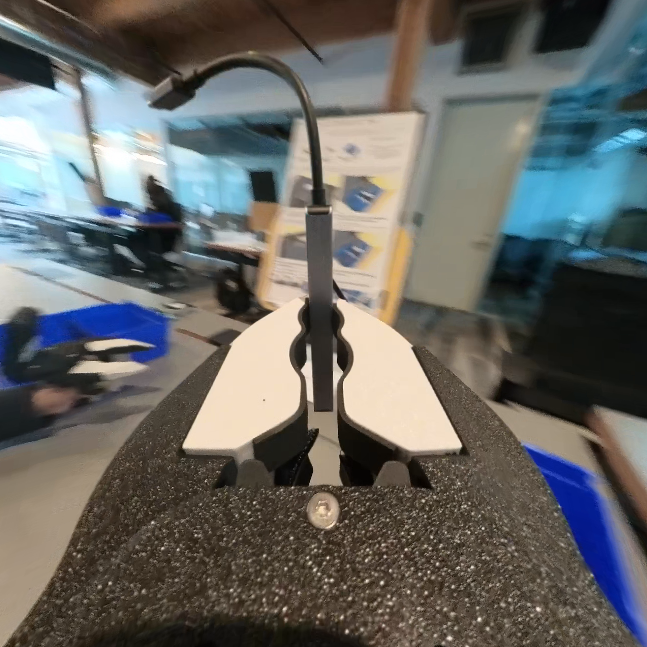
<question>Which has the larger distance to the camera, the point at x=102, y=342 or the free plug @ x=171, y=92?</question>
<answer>It's the point at x=102, y=342.</answer>
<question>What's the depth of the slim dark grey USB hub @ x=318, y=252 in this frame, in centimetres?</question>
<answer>I'd estimate 10.7 centimetres.</answer>
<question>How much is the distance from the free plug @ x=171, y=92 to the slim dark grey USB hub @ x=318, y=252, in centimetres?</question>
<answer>9.6 centimetres or so.</answer>
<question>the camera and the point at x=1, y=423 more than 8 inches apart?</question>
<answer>Yes.</answer>
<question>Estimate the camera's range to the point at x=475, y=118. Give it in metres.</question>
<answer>Depth: 3.039 metres.</answer>
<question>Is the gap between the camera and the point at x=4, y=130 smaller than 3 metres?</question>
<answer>No.</answer>
